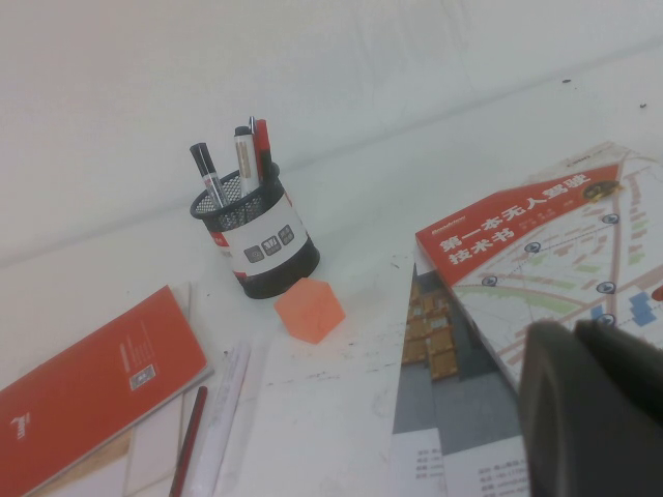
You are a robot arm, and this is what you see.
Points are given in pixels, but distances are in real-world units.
Question: How far off is point 240,259 from point 363,283?
Answer: The Euclidean distance from point 363,283 to point 240,259 measures 11.3 centimeters.

Question: How far is point 140,18 away from point 445,166?
Answer: The Euclidean distance from point 140,18 to point 445,166 measures 42.2 centimeters.

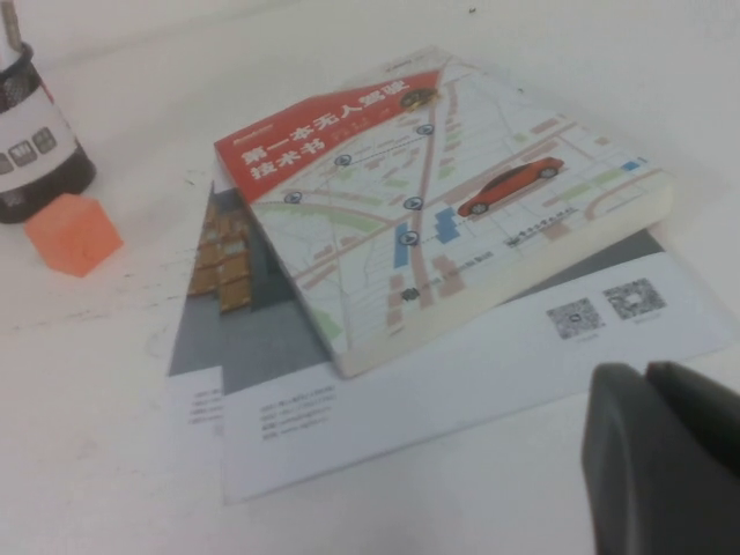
Question: How far off is point 495,515 from point 509,370?
Answer: The Euclidean distance from point 509,370 to point 495,515 measures 6.5 centimeters.

Question: How far is point 482,517 away from point 354,470?
Answer: The Euclidean distance from point 482,517 to point 354,470 measures 5.4 centimeters.

